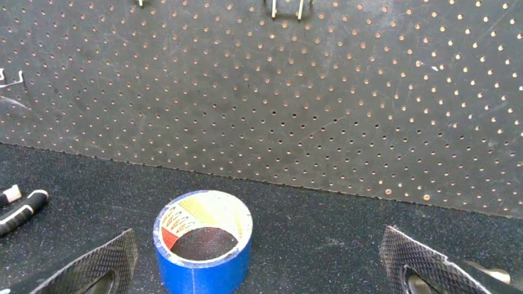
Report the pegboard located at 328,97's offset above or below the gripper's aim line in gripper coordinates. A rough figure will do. down 3 cm
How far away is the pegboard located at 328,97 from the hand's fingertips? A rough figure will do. 27 cm
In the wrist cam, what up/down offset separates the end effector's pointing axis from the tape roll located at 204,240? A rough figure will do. down 15 cm
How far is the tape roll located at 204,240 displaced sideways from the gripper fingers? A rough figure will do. left 6 cm
